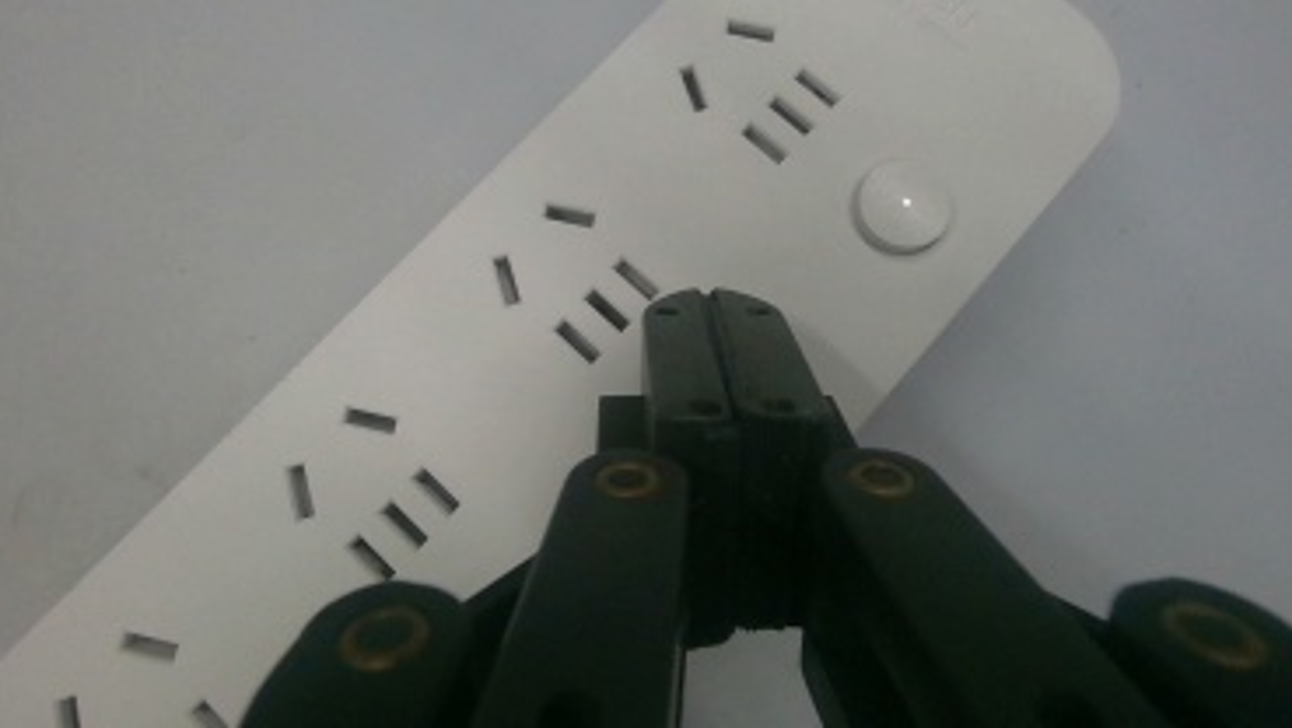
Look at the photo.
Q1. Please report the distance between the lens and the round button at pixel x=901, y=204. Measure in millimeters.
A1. Roughly 115 millimeters.

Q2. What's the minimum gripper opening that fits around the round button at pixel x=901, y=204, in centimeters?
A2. 1.3 centimeters wide.

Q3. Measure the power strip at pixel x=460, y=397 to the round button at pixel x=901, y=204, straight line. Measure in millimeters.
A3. About 72 millimeters, straight-line.

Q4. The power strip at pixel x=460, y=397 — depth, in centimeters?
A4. That's 11.1 centimeters.

